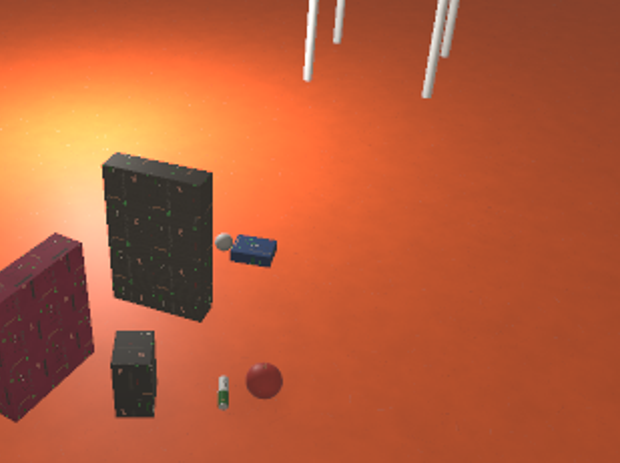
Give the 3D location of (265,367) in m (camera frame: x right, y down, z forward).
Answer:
(-0.075, 0.233, 1.291)

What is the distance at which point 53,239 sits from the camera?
1231 millimetres

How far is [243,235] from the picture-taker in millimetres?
1680

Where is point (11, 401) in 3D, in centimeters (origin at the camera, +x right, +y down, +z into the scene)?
(-48.6, 28.0, 117.8)

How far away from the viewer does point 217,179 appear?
1938 mm

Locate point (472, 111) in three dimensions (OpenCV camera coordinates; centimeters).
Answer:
(47.4, -35.6, 237.7)

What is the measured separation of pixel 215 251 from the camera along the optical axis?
166.9cm

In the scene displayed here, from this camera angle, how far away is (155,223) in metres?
1.37

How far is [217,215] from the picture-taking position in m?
1.79

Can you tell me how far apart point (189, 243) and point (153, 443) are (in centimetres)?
36.6

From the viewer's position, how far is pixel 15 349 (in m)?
1.15

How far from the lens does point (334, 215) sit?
6.005ft

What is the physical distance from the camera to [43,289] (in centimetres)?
116.9

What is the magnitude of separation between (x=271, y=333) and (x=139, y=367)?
1.110ft

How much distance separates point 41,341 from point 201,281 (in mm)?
330
